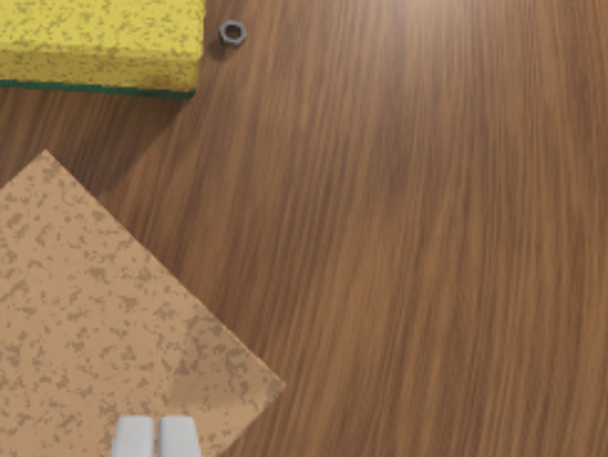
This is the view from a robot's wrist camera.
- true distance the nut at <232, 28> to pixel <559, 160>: 151 millimetres
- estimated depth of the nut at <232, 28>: 217 millimetres
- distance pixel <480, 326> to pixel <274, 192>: 93 millimetres
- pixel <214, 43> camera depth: 216 millimetres
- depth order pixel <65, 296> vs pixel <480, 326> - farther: pixel <480, 326>
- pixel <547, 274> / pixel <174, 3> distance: 177 millimetres
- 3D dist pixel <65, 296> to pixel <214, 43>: 128 millimetres
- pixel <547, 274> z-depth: 229 millimetres
